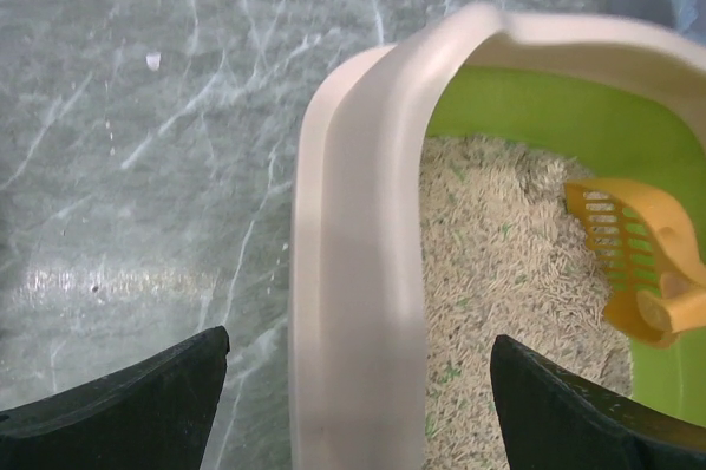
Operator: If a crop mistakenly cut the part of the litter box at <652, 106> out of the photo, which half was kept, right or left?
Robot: Left
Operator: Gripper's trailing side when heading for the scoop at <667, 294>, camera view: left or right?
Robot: Left
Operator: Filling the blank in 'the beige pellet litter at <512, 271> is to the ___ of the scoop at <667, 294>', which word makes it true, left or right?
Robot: Left
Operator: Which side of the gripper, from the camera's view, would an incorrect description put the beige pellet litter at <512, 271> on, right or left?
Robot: Left
